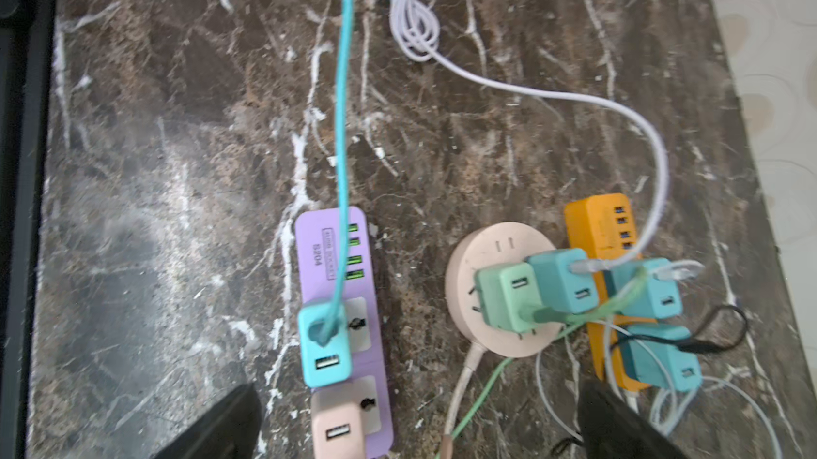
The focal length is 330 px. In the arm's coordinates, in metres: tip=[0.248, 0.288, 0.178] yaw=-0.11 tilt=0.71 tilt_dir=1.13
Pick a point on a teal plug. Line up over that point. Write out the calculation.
Teal plug: pixel (325, 343)
Spot straight below the gripper: (362, 331)
Error right in the picture ~ -0.025 m
Error up in the picture ~ 0.002 m
Picture right, in the arm's axes = (cos(yaw), sin(yaw)) = (cos(-0.11), sin(-0.11)) = (0.994, -0.110)
Picture up, in the arm's axes = (-sin(yaw), cos(yaw)) = (0.110, 0.994)
Move = error right * picture right + error up * picture up = -0.025 * (0.994, -0.110) + 0.002 * (0.110, 0.994) = (-0.025, 0.005) m
Target = tip + move = (0.248, 0.288) + (-0.025, 0.005) = (0.223, 0.293) m
Distance to move = sqrt((-0.025)**2 + 0.005**2) = 0.025 m
Lined up before moving (within 0.02 m)? 0.025 >= 0.02, so no
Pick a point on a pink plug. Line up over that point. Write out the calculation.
Pink plug: pixel (338, 438)
Spot straight below the gripper: (362, 331)
Error right in the picture ~ -0.016 m
Error up in the picture ~ -0.043 m
Picture right, in the arm's axes = (cos(yaw), sin(yaw)) = (cos(-0.11), sin(-0.11)) = (0.994, -0.110)
Picture up, in the arm's axes = (-sin(yaw), cos(yaw)) = (0.110, 0.994)
Move = error right * picture right + error up * picture up = -0.016 * (0.994, -0.110) + (-0.043) * (0.110, 0.994) = (-0.021, -0.041) m
Target = tip + move = (0.248, 0.288) + (-0.021, -0.041) = (0.227, 0.247) m
Distance to move = sqrt((-0.021)**2 + (-0.041)**2) = 0.046 m
Lined up before moving (within 0.02 m)? 0.046 >= 0.02, so no
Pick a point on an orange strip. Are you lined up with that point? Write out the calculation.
Orange strip: pixel (603, 228)
Spot straight below the gripper: (362, 331)
Error right in the picture ~ 0.212 m
Error up in the picture ~ 0.075 m
Picture right, in the arm's axes = (cos(yaw), sin(yaw)) = (cos(-0.11), sin(-0.11)) = (0.994, -0.110)
Picture up, in the arm's axes = (-sin(yaw), cos(yaw)) = (0.110, 0.994)
Move = error right * picture right + error up * picture up = 0.212 * (0.994, -0.110) + 0.075 * (0.110, 0.994) = (0.219, 0.051) m
Target = tip + move = (0.248, 0.288) + (0.219, 0.051) = (0.467, 0.339) m
Distance to move = sqrt(0.219**2 + 0.051**2) = 0.225 m
Lined up (within 0.02 m)? 0.225 >= 0.02, so no
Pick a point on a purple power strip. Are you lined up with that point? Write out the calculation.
Purple power strip: pixel (318, 229)
Spot straight below the gripper: (362, 331)
Error right in the picture ~ -0.032 m
Error up in the picture ~ 0.066 m
Picture right, in the arm's axes = (cos(yaw), sin(yaw)) = (cos(-0.11), sin(-0.11)) = (0.994, -0.110)
Picture up, in the arm's axes = (-sin(yaw), cos(yaw)) = (0.110, 0.994)
Move = error right * picture right + error up * picture up = -0.032 * (0.994, -0.110) + 0.066 * (0.110, 0.994) = (-0.025, 0.069) m
Target = tip + move = (0.248, 0.288) + (-0.025, 0.069) = (0.223, 0.357) m
Distance to move = sqrt((-0.025)**2 + 0.069**2) = 0.073 m
Lined up (within 0.02 m)? 0.073 >= 0.02, so no
